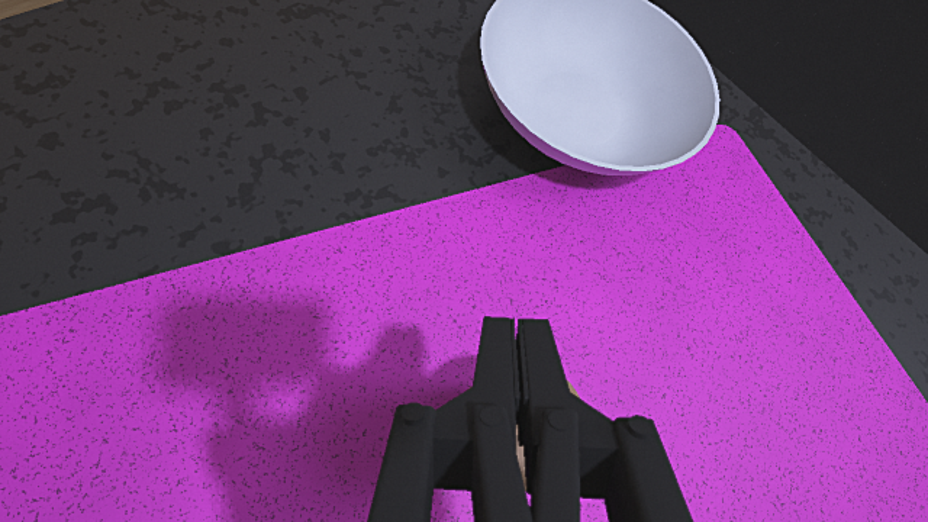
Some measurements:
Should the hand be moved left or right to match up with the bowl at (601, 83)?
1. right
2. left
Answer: 1
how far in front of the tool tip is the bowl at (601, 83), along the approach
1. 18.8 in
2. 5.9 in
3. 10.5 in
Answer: 3
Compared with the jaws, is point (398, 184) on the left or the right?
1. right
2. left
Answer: 2
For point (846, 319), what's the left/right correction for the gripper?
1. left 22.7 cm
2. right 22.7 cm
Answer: 2
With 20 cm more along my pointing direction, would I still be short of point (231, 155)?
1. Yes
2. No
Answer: 2
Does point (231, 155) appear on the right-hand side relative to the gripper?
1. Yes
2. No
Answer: 2
